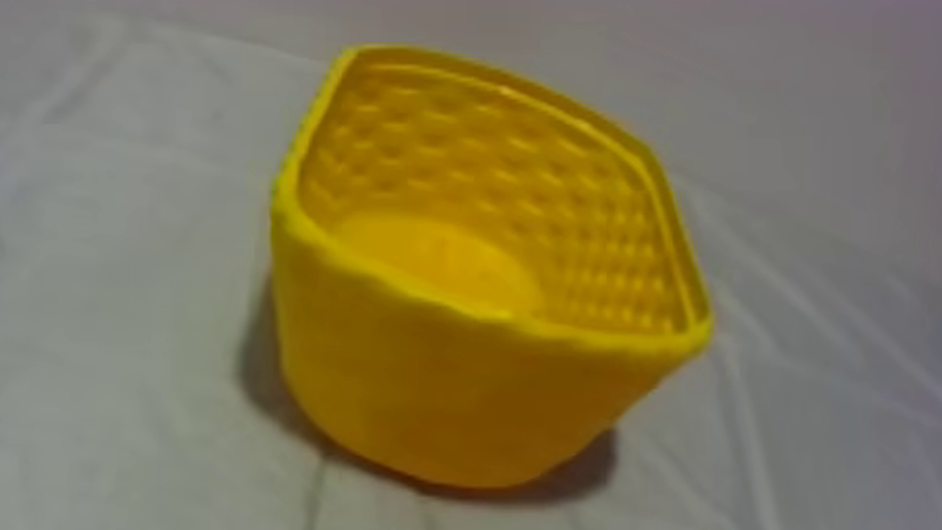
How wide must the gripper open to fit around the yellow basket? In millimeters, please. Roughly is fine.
155

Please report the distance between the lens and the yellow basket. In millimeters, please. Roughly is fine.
268

